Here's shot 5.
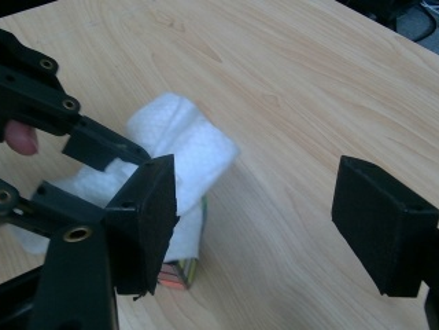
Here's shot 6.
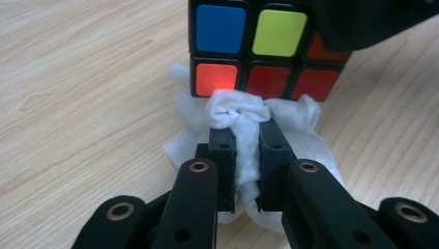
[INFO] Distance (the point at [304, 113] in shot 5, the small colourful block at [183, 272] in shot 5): 176 millimeters
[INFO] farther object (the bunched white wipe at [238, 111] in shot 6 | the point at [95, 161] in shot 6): the point at [95, 161] in shot 6
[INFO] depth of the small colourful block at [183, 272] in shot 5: 168 millimeters
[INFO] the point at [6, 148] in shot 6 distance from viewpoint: 143 millimeters
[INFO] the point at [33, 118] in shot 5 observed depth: 132 millimeters
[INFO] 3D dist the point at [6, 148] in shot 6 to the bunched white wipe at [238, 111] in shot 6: 156 millimeters
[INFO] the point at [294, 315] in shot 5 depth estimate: 175 millimeters
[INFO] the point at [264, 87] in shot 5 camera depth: 289 millimeters
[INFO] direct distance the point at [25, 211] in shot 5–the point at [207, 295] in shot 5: 120 millimeters
